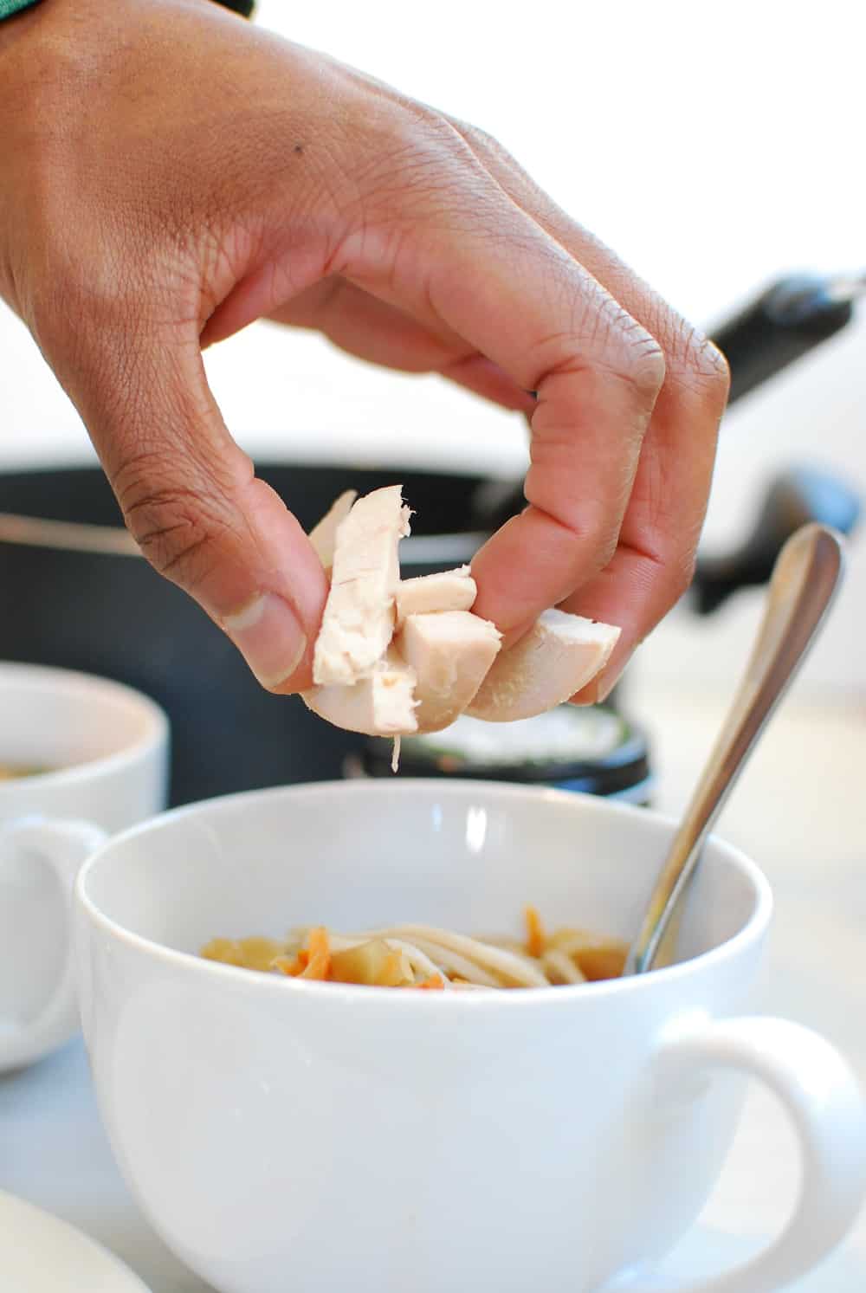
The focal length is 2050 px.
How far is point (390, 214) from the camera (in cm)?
33.2
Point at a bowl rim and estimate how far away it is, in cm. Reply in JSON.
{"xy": [425, 999], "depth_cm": 29.1}
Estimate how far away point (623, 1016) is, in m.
0.298
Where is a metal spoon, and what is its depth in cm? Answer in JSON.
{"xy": [747, 714], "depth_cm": 39.1}
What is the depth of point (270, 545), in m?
0.322
